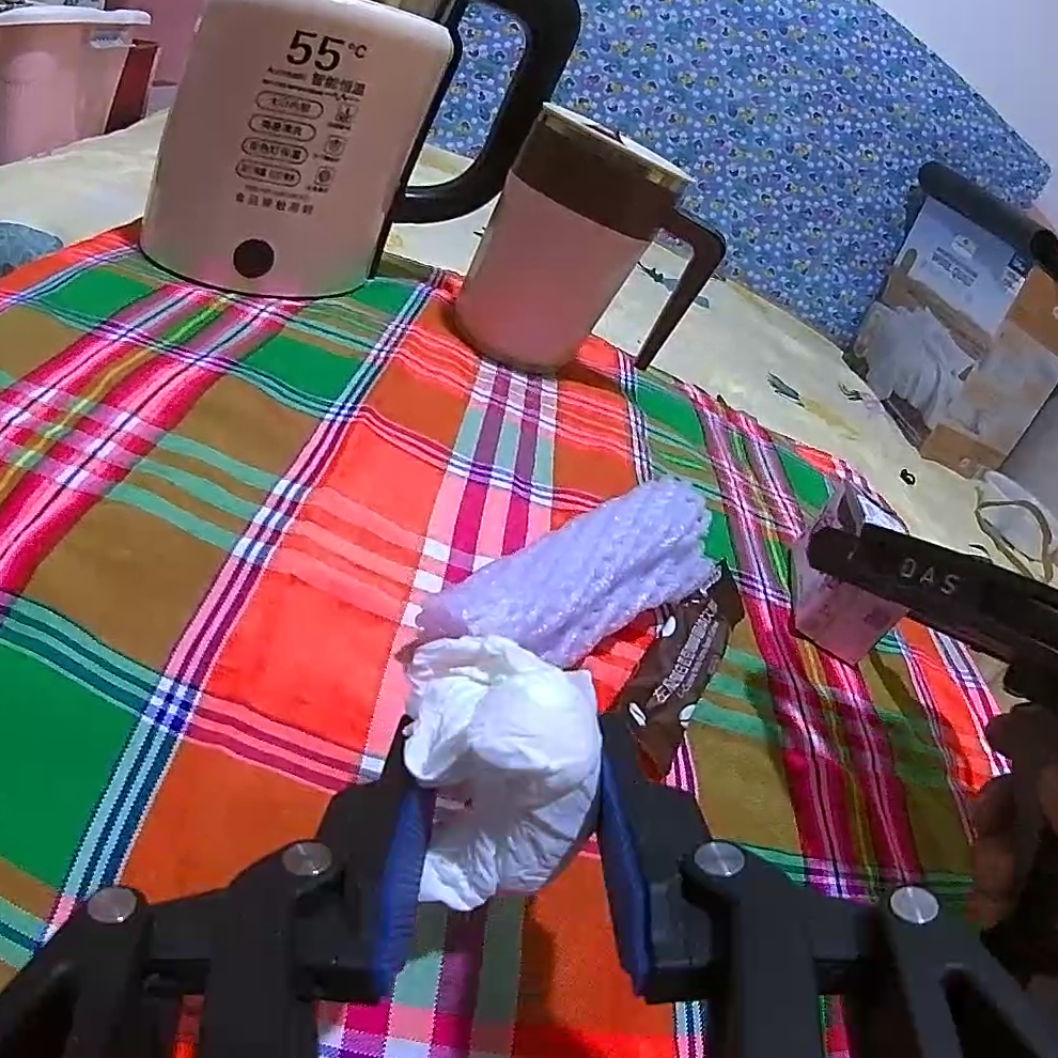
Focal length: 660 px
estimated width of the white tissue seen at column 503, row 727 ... 2.8 centimetres
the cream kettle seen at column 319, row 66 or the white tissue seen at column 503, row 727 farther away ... The cream kettle
